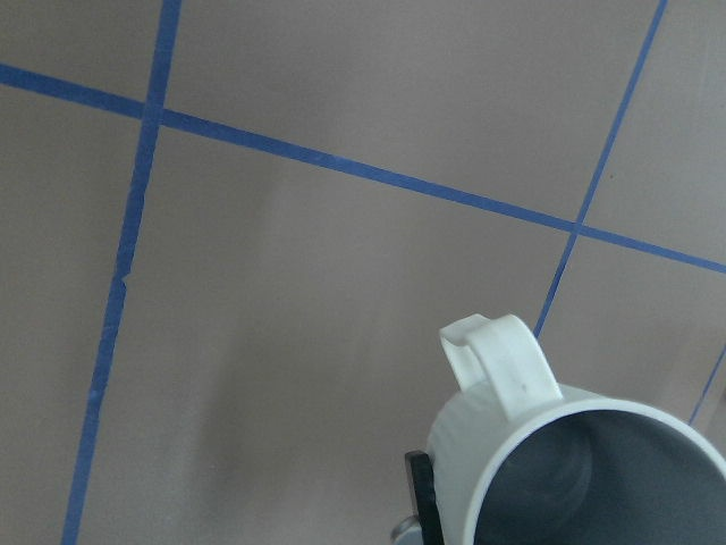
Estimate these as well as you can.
> How far away from the viewer does the spot at (167,305) sit? No need to be exact.
35 cm.
> Distance of the spot at (84,47) from the lens? No need to be exact.
28 cm.
> If I'm looking through this camera, how far away is the spot at (136,503)? No need to be exact.
38 cm.
> Which is nearer in depth, the spot at (107,499) or the spot at (290,461)?
The spot at (107,499).
> Would the spot at (363,469) be more than 60 cm from the camera in this shot? Yes or no?
No.
> Let me check the distance from the spot at (167,305) to the spot at (363,469). No need to be exact.
24 cm.
